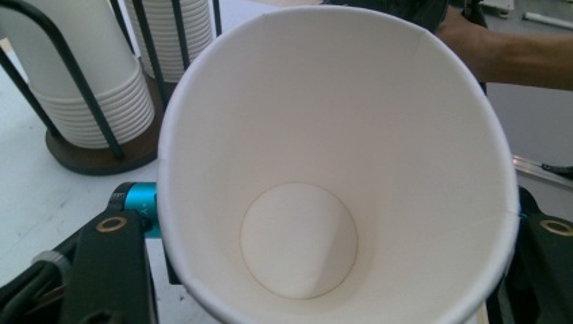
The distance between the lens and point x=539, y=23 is 250 centimetres.
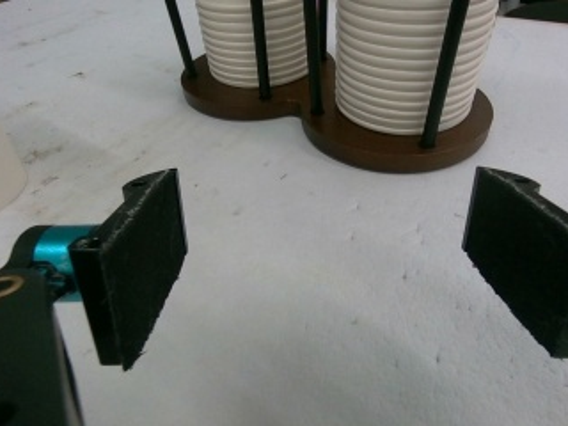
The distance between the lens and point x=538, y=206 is 8 centimetres.
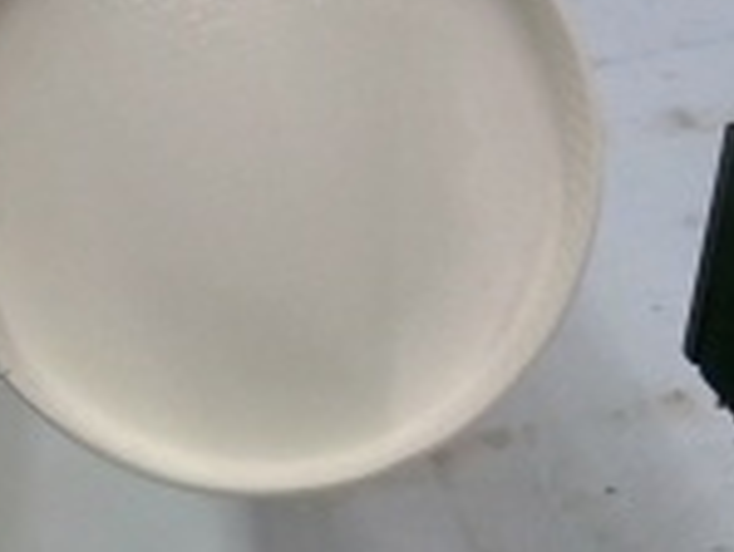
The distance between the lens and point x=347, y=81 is 10 centimetres.
